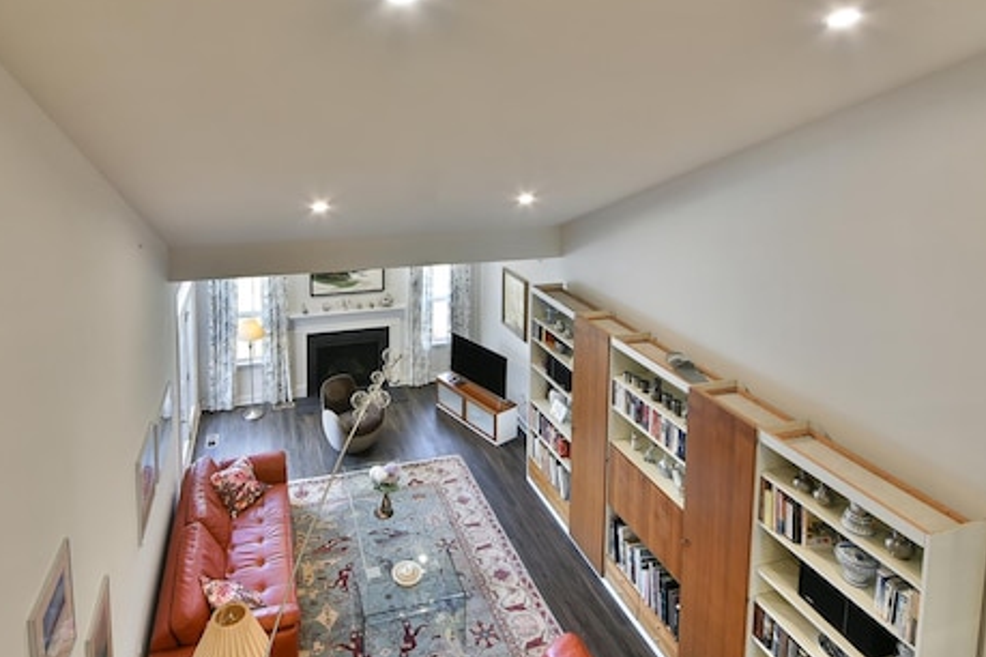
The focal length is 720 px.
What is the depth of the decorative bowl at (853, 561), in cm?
319.1
